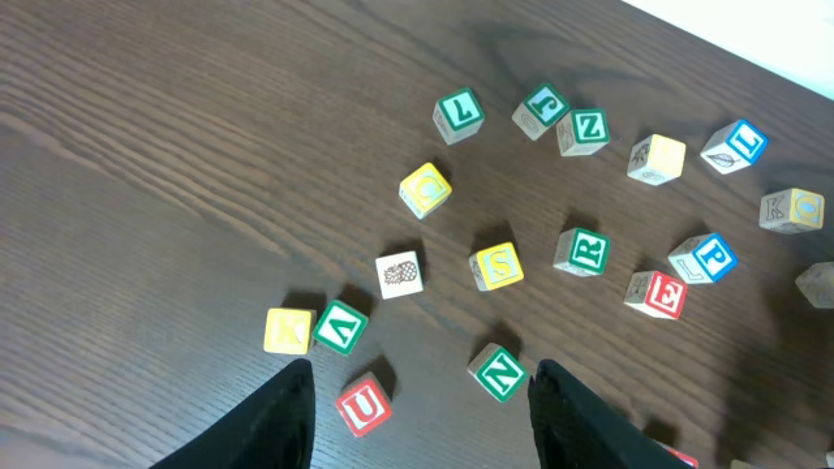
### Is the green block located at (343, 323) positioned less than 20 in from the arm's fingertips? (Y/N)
Y

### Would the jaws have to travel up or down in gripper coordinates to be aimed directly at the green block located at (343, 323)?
down

